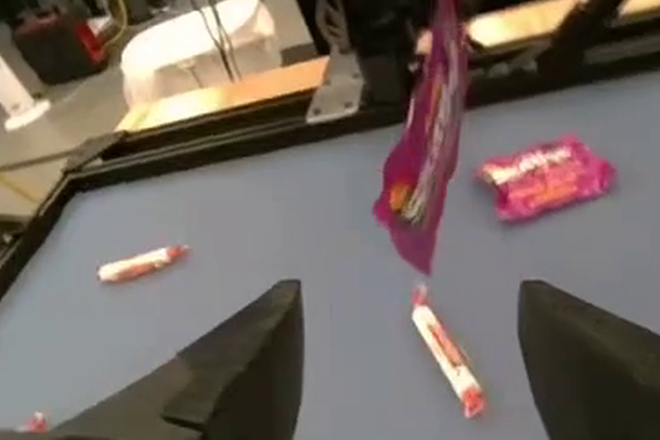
In this image, the depth of the magenta packet at [551, 174] is roughly 40.3 cm.
In the left-right direction, the magenta packet at [551, 174] is displaced from the claw by 11.7 cm right.
